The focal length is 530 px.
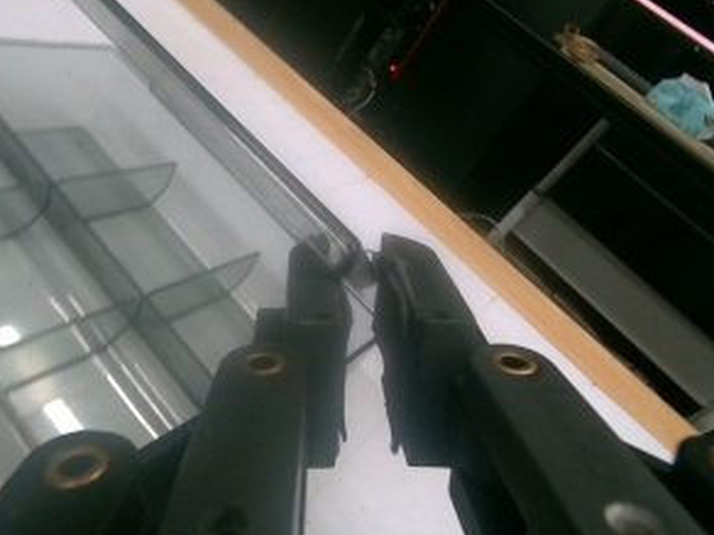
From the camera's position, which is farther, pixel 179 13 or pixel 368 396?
pixel 179 13

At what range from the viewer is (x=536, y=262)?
171.7cm

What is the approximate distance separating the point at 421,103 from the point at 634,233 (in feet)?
2.599

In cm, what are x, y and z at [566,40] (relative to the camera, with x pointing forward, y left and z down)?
(110.7, -42.0, -46.1)

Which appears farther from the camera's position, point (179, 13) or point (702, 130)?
point (702, 130)

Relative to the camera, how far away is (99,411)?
16.4 cm

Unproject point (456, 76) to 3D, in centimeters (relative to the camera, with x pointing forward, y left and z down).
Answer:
(173.1, -31.4, -61.2)

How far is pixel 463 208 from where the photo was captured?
67.06 inches

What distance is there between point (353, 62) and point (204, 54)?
1561 mm

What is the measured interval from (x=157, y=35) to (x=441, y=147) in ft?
4.735

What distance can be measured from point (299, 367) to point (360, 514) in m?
0.145

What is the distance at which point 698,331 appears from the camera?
1.505 metres

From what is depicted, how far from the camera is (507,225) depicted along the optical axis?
1626mm

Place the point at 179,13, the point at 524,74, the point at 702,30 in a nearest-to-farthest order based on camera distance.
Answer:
the point at 179,13, the point at 702,30, the point at 524,74

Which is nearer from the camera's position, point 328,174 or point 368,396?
point 368,396

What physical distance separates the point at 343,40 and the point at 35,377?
158.6 centimetres

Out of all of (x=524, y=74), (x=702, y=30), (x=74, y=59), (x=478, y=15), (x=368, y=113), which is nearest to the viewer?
(x=74, y=59)

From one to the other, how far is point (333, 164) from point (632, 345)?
5.065ft

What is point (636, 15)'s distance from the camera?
1.357 m

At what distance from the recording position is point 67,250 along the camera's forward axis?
200 mm

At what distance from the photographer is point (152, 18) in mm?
383

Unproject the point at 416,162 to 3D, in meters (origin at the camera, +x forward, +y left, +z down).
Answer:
(1.825, -0.199, -0.357)

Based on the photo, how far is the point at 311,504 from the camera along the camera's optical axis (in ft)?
0.605
